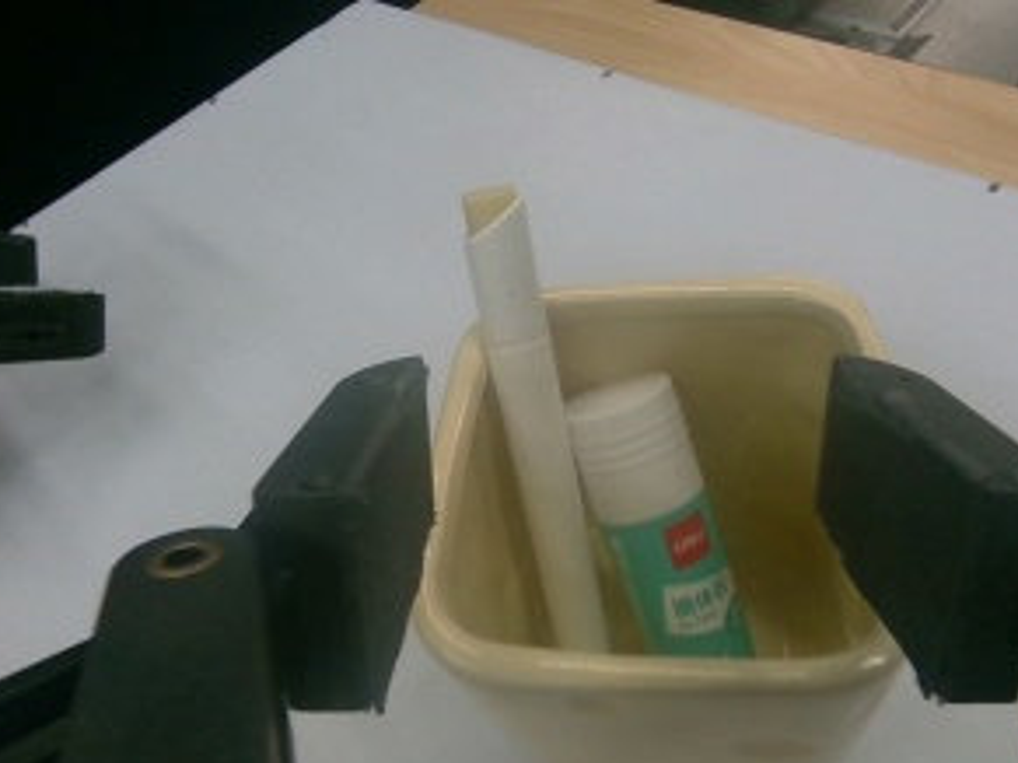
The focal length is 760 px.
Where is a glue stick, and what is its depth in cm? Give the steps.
Location: (627, 428)
Edges: (611, 542), (711, 510)
Size in pixels = √((711 - 611)² + (542 - 510)²) = 105 px
Real size ≈ 2.3 cm
Depth = focal length × real size / size in pixels = 760 × 2.3 / 105 = 16.6 cm
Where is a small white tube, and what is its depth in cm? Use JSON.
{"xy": [498, 239], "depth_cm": 13.9}
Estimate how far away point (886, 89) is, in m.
0.395
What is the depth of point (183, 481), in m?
0.284
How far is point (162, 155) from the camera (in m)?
0.420
